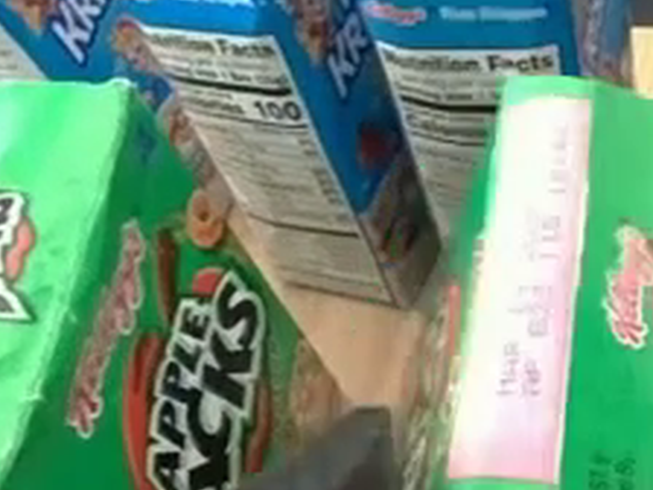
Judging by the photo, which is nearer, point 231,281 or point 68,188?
point 68,188

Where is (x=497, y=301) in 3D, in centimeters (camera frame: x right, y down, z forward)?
(1.9, 0.6, 10.6)

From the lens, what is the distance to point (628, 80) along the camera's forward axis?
24.0cm

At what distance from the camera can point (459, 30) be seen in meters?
0.170

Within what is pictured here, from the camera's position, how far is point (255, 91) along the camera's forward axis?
20.5 cm

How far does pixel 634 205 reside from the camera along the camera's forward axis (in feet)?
0.365

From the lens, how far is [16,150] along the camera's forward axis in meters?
0.148

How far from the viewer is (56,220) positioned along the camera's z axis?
0.141 meters

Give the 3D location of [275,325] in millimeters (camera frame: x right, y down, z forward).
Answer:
(-9, 16, 186)

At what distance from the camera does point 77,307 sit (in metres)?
0.136

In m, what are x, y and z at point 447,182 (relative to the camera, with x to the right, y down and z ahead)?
(0.027, -0.014, 0.207)

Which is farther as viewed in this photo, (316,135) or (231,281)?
(316,135)

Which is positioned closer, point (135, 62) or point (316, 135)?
point (316, 135)

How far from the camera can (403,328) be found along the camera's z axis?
0.853 ft

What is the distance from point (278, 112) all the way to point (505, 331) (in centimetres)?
11.5

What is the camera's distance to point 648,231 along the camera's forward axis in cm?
11.0

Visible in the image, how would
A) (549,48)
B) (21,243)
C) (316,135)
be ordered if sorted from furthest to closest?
(316,135)
(549,48)
(21,243)

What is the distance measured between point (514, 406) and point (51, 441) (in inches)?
2.55

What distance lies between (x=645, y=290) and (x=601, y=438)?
2.0 cm

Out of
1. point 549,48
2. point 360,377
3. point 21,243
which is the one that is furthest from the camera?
point 360,377

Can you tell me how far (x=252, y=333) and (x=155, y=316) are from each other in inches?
1.11

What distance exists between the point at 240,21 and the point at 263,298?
0.176ft
